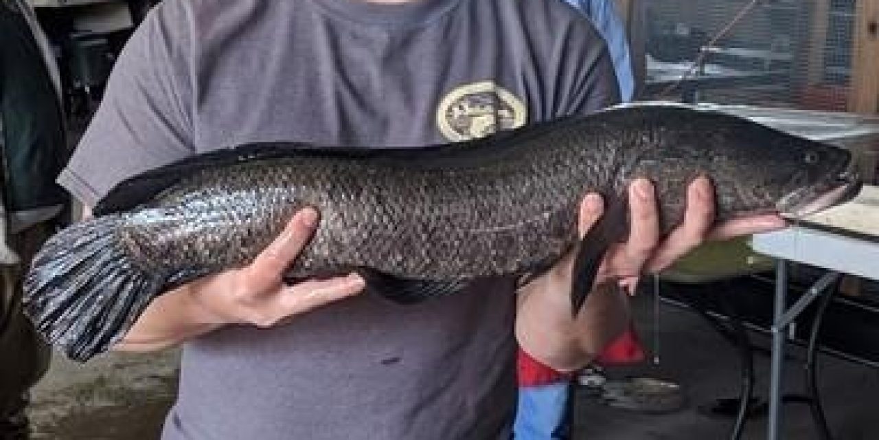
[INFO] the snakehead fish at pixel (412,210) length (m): 0.66
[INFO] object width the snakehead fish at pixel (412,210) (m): 0.12
